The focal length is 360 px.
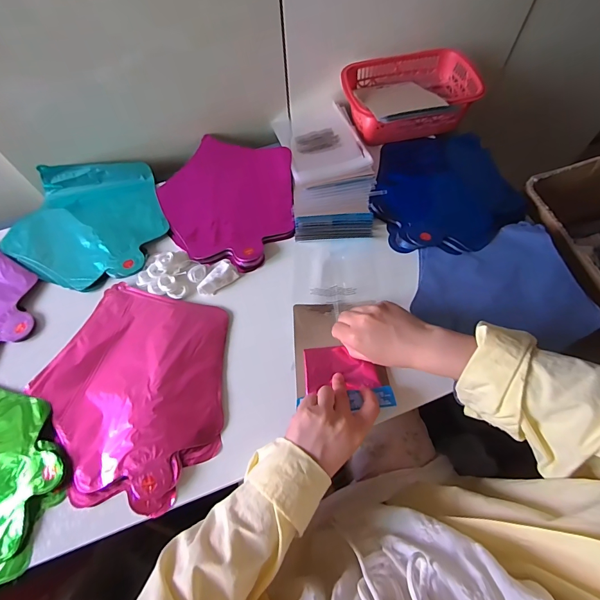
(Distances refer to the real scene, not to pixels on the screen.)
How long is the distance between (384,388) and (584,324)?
0.937ft

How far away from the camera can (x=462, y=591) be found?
25.4 centimetres

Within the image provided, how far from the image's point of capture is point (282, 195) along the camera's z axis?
0.57 meters

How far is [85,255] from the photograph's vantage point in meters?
0.54

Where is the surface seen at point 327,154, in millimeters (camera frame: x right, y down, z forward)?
(46, -247, 611)

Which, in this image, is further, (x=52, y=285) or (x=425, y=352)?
(x=52, y=285)

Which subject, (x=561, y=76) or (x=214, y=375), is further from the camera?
(x=561, y=76)

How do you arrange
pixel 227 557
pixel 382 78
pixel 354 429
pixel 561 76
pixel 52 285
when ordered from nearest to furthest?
pixel 227 557 < pixel 354 429 < pixel 52 285 < pixel 382 78 < pixel 561 76

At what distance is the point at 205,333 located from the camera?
485 mm

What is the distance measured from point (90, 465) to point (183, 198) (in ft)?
1.32

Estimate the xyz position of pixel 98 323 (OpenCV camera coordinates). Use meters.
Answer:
(-0.278, 0.032, 0.496)

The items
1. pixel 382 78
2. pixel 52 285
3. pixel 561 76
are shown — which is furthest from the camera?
pixel 561 76

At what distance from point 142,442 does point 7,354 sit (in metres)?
0.25

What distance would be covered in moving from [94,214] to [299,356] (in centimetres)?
41.5

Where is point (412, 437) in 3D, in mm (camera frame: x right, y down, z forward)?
(171, 211, 550)

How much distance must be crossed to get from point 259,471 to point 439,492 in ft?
0.79

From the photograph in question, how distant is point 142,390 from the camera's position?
1.457ft

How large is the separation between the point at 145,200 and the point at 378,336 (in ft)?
1.46

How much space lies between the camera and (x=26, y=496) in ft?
1.32

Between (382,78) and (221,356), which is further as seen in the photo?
(382,78)

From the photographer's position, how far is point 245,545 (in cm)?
32.2

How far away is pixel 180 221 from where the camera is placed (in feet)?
1.87

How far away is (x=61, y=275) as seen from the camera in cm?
53.5
